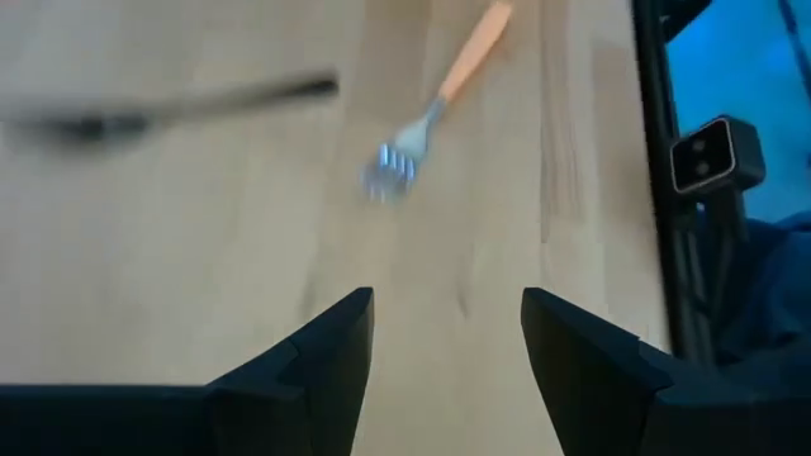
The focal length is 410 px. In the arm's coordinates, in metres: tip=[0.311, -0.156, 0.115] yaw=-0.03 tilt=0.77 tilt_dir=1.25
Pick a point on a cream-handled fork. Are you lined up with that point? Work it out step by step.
Cream-handled fork: at (389, 172)
Spot straight below the gripper: (367, 350)
Error right in the image ≈ 0.009 m
Error up in the image ≈ 0.107 m
Image right, in the arm's axes = (cos(yaw), sin(yaw)) = (cos(-0.03), sin(-0.03)) = (1.000, -0.030)
Image up, in the arm's axes = (-sin(yaw), cos(yaw)) = (0.030, 1.000)
Move = error right × image right + error up × image up = 0.009 × (1.000, -0.030) + 0.107 × (0.030, 1.000) = (0.012, 0.107) m
Goal = tip + move = (0.311, -0.156) + (0.012, 0.107) = (0.323, -0.049) m
Distance to move = √(0.012² + 0.107²) = 0.108 m
Lined up (within 0.02 m)? 0.108 ≥ 0.02, so no
